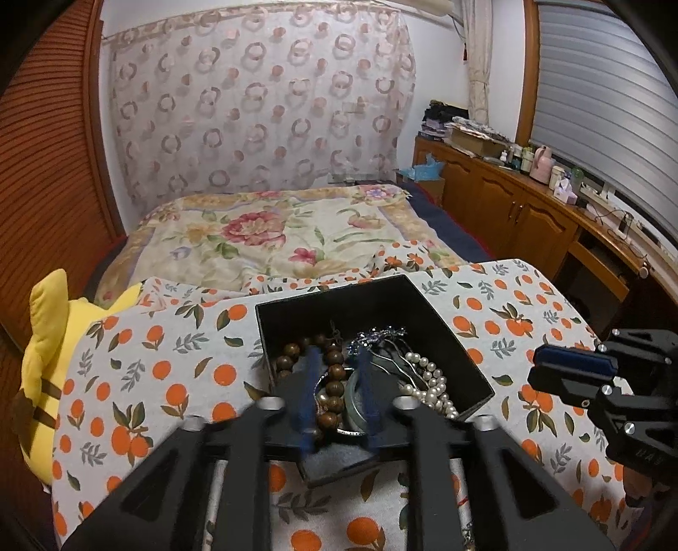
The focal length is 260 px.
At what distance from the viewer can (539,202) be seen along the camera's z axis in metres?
1.015

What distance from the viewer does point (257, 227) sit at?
969mm

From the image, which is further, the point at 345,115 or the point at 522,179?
the point at 345,115

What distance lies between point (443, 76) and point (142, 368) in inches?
99.47

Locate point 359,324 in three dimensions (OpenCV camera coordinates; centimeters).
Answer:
(1.8, 3.1, 22.8)

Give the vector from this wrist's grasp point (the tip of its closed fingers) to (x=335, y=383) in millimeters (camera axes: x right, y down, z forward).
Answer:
(-2, 32, 46)

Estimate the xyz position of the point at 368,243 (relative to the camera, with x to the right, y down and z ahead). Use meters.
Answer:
(0.101, -0.160, 0.899)

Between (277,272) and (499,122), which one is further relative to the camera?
(499,122)

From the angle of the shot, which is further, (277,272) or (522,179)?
(522,179)

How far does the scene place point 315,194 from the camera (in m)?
1.224

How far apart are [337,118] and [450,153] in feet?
2.853

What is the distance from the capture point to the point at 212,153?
5.036 feet

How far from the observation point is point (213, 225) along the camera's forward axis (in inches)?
38.08

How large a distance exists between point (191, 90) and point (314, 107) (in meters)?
0.912

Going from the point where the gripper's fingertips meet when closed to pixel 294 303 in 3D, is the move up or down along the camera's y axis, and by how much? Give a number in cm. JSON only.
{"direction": "up", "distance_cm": 2.4}

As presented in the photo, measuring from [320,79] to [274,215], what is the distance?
4.095 feet

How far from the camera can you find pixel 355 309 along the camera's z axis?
0.218 m

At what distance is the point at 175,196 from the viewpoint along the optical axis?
1.620m

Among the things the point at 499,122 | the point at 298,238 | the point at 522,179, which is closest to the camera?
the point at 298,238

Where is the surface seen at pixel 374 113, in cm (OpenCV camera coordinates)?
(27.3, -134.2, 165.5)

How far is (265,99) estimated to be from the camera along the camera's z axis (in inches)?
55.63

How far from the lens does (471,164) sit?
141.3 centimetres

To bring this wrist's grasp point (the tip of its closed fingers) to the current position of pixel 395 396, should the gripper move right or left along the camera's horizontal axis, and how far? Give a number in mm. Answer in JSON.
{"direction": "right", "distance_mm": 20}

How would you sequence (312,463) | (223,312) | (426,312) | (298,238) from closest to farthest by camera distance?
(312,463), (426,312), (223,312), (298,238)

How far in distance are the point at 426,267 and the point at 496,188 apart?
108.3 cm

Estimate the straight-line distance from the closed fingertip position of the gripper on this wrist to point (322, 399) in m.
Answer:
0.059

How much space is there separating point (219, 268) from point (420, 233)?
73.6 cm
